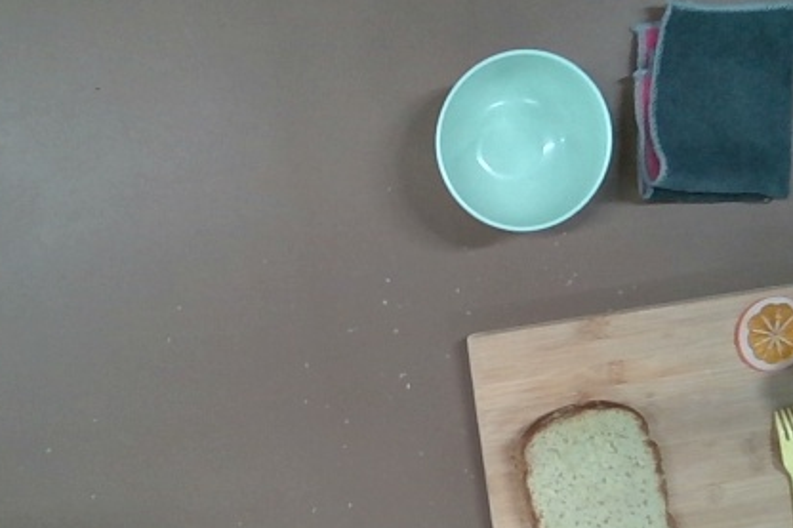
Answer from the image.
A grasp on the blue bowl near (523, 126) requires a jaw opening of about 118 millimeters.
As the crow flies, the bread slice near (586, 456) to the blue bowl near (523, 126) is 249 millimeters.
